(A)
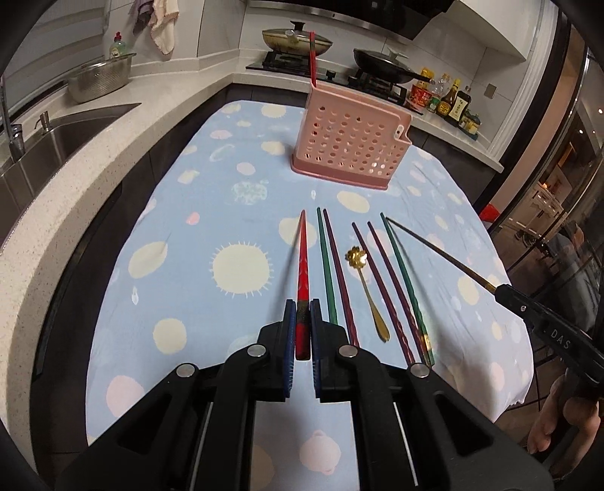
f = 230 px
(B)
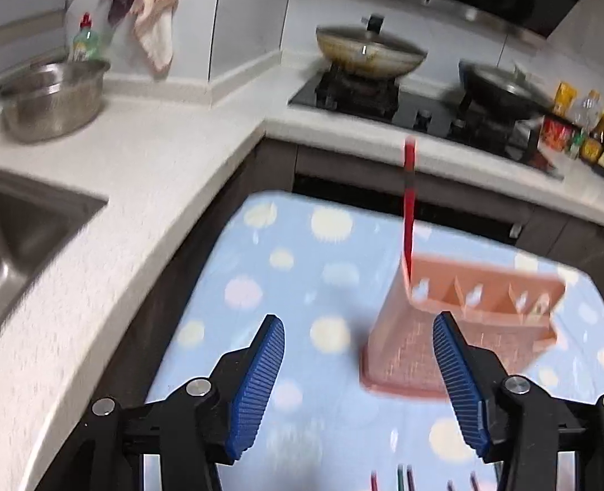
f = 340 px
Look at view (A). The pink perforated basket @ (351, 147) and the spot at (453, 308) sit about 28.5 cm from each other.
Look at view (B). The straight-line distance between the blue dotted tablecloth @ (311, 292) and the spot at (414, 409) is 18.6 cm.
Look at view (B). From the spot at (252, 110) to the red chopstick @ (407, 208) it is 55.5 cm.
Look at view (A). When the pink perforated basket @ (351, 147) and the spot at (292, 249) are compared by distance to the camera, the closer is the spot at (292, 249).
